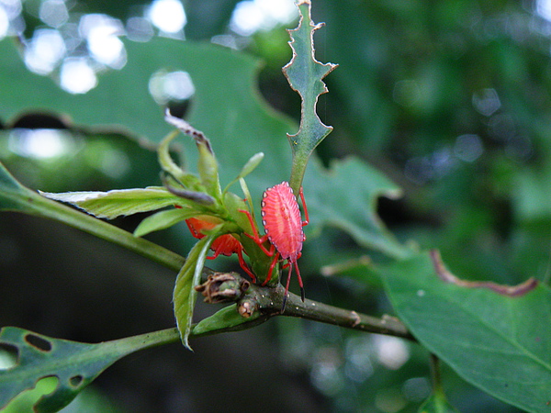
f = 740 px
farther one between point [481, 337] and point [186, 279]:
point [481, 337]
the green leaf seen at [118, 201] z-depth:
129 mm
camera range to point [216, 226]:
129 mm
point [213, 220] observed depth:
131 mm
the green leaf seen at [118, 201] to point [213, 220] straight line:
17 mm
